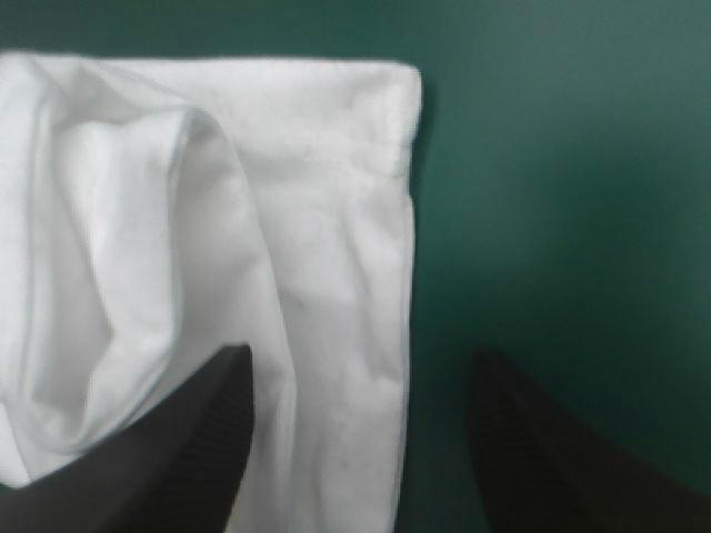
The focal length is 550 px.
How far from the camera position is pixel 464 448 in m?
0.129

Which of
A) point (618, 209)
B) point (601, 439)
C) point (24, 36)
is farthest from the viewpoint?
point (24, 36)

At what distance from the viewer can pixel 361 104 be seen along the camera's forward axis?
125 millimetres

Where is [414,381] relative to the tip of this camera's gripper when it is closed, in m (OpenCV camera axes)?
(0.013, 0.002, 0.010)

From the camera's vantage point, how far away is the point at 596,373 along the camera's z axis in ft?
0.379

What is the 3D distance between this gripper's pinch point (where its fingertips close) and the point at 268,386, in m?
0.025

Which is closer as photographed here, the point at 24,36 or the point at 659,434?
the point at 659,434

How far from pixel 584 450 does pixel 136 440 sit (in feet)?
0.213

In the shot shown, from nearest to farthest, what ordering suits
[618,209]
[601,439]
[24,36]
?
[601,439] → [618,209] → [24,36]

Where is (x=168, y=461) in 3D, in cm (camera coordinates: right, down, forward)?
(-2.5, 3.0, 7.5)

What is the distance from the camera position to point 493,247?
0.122m

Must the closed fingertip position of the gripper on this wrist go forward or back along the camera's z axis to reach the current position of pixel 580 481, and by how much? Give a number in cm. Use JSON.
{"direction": "back", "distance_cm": 5.1}

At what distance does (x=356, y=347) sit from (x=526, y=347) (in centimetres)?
3.9

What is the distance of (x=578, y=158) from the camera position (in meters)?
0.113

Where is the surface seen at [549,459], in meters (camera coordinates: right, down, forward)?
(0.027, 0.031, 0.078)

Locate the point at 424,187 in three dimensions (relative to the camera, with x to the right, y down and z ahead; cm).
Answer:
(1.6, -1.2, 12.8)

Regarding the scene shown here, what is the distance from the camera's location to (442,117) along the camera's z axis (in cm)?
12.4

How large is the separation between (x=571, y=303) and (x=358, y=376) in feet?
0.171

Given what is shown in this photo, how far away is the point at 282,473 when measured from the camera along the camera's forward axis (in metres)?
0.136

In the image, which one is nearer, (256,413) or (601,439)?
(601,439)

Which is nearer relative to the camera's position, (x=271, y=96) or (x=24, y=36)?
(x=271, y=96)

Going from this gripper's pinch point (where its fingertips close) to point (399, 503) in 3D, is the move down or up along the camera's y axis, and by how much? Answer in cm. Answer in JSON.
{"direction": "down", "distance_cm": 3.3}

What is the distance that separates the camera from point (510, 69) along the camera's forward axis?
0.117 metres

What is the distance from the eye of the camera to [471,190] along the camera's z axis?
0.123m

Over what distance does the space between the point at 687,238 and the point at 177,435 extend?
3.85 inches

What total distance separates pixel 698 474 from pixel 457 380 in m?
0.050

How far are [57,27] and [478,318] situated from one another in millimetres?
159
